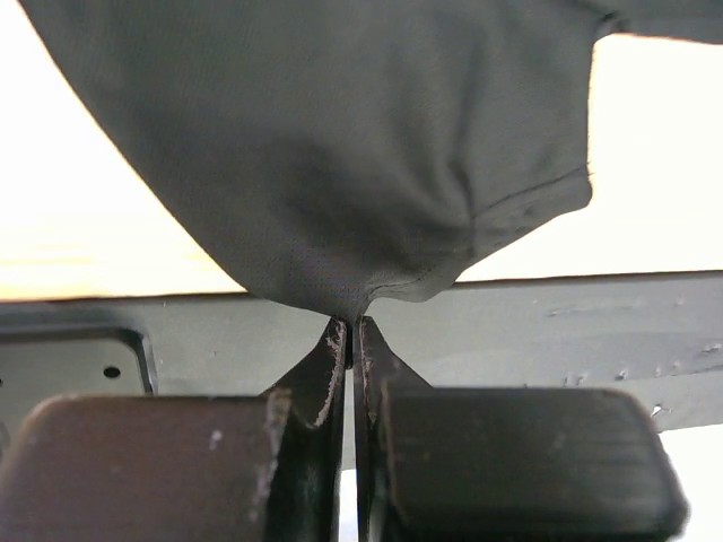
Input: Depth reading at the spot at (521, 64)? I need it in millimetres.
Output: 158 mm
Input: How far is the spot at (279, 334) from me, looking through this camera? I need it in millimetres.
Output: 188 mm
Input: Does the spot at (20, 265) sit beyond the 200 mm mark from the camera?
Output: no
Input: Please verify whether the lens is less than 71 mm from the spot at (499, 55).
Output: no
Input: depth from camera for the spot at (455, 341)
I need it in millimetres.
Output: 207 mm
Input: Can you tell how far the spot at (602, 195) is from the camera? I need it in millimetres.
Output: 188 mm
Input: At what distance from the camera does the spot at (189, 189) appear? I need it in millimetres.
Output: 157 mm
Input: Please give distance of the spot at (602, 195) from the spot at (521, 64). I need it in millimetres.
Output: 69 mm
